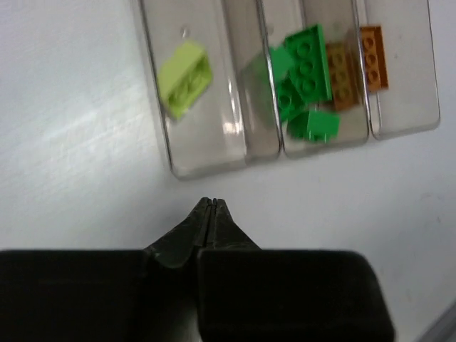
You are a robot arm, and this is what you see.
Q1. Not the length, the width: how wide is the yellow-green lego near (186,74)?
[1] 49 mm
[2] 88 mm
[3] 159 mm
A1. [1] 49 mm

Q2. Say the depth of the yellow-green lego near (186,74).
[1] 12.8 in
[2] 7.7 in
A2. [2] 7.7 in

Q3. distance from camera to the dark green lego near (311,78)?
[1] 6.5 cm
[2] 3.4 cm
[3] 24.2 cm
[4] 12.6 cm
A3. [3] 24.2 cm

